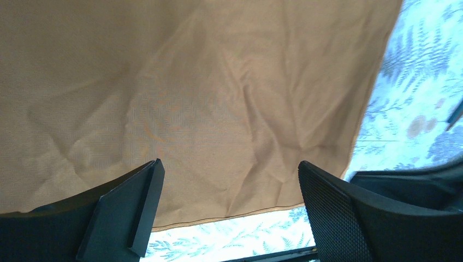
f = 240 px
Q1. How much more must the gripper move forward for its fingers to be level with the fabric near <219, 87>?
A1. 99 millimetres

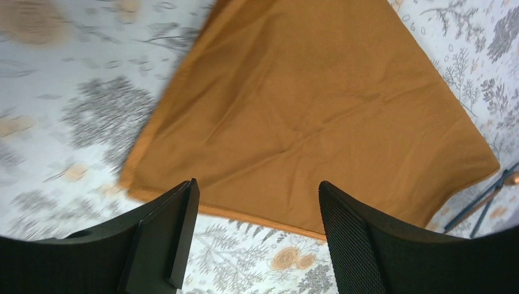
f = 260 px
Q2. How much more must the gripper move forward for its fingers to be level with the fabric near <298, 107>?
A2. 99 millimetres

